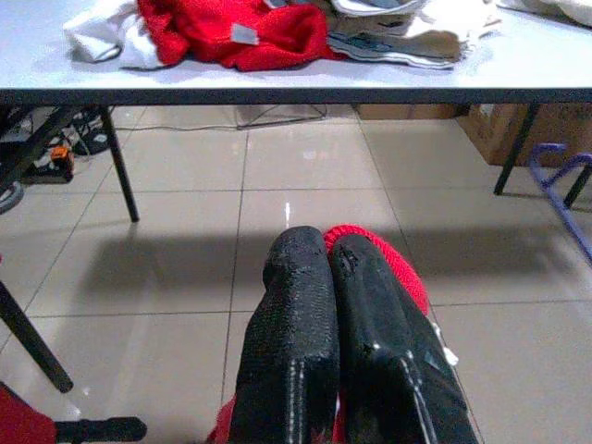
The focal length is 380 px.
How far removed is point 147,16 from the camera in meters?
0.373

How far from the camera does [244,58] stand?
382 mm

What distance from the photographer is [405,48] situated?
16.95 inches

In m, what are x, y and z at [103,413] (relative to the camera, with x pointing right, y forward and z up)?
(-0.426, 0.809, -0.409)

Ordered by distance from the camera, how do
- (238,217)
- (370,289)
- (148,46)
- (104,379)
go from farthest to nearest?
(238,217) → (104,379) → (148,46) → (370,289)

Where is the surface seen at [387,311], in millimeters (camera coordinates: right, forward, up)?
(15, 64, -15)

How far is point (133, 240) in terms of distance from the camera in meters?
1.188

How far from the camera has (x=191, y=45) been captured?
39.9cm

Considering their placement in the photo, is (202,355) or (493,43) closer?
(493,43)

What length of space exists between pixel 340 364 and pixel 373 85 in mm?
354

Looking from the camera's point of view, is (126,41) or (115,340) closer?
(126,41)

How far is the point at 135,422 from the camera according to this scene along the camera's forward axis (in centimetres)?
77.3

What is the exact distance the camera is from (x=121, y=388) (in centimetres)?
84.6

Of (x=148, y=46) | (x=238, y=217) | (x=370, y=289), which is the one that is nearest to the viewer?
(x=370, y=289)

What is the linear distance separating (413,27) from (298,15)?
5.21 inches

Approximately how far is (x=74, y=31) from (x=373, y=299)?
1.501ft

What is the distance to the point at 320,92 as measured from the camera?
36.4 centimetres

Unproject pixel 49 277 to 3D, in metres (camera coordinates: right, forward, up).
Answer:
(-0.718, 1.070, -0.154)

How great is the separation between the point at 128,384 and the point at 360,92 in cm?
82.8

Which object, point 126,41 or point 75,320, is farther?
point 75,320

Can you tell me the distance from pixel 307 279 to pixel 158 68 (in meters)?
0.393

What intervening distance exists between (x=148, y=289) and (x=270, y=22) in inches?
34.18

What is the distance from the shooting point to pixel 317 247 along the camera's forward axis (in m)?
0.084
